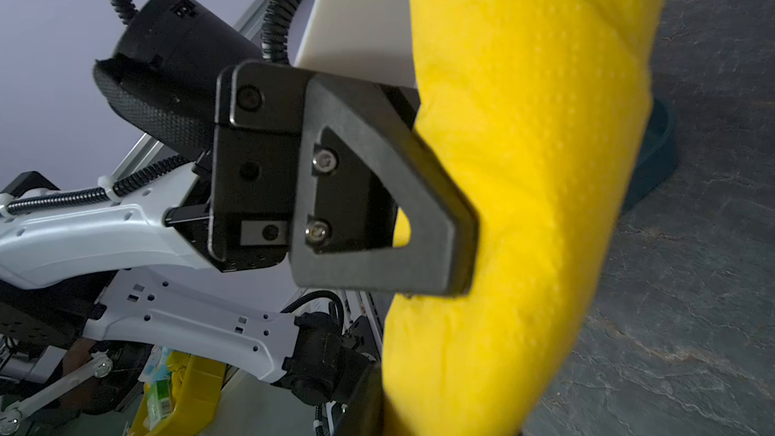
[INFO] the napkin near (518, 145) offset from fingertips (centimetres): right 1.5 / up 6.6 / back 1.1
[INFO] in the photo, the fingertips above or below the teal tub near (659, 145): below
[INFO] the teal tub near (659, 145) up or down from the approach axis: down
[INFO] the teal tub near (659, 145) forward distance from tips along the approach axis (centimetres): 26.8
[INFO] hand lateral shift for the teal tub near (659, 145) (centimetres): right 23.3
